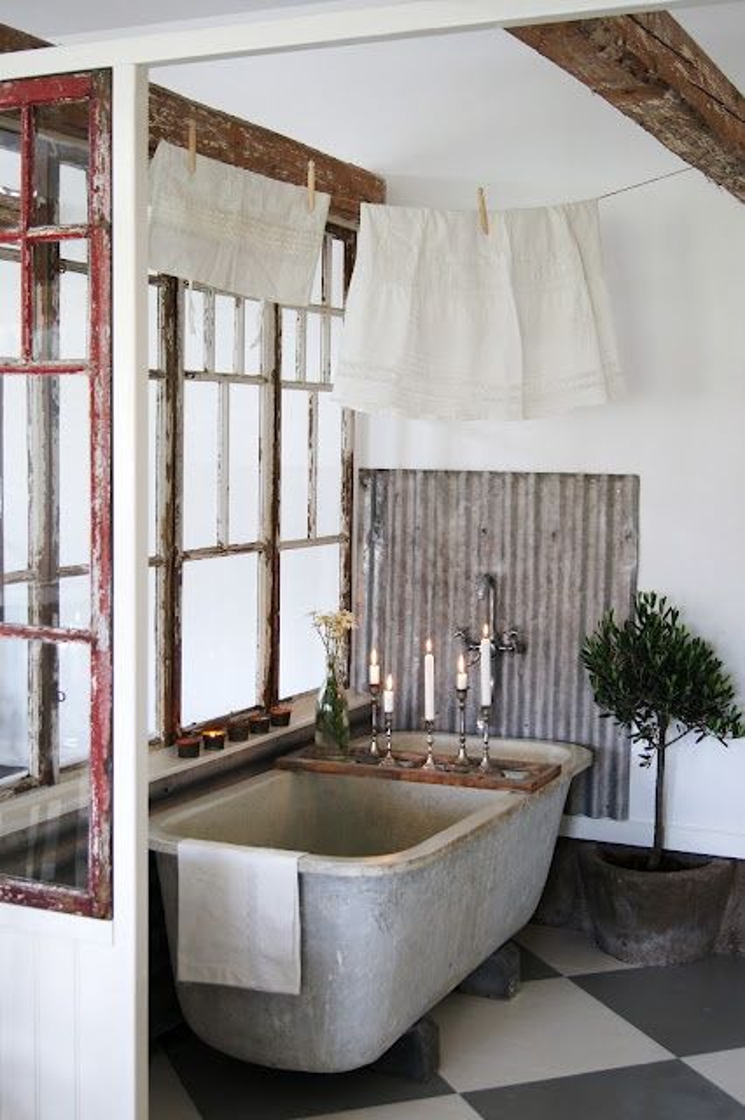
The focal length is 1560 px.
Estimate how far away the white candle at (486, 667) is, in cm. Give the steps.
Opposite edges: (485, 625), (486, 708)
True span ≈ 26.4 cm
Apparent span = √((486 − 485)² + (708 − 625)²) = 83 px
Depth = focal length × true span ÷ apparent span = 1560 × 26.4 ÷ 83 = 496.2 cm
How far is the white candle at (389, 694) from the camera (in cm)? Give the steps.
Opposite edges: (389, 674), (389, 714)
True span ≈ 12.4 cm
Apparent span = 714 − 674 = 40 px
Depth = focal length × true span ÷ apparent span = 1560 × 12.4 ÷ 40 = 483.6 cm
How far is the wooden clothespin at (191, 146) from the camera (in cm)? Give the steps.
Opposite edges: (192, 119), (192, 173)
True span ≈ 13.3 cm
Apparent span = 173 − 119 = 54 px
Depth = focal length × true span ÷ apparent span = 1560 × 13.3 ÷ 54 = 384.2 cm
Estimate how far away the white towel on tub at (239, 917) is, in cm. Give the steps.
Opposite edges: (239, 845), (239, 988)
True span ≈ 34.1 cm
Apparent span = 988 − 845 = 143 px
Depth = focal length × true span ÷ apparent span = 1560 × 34.1 ÷ 143 = 372.0 cm
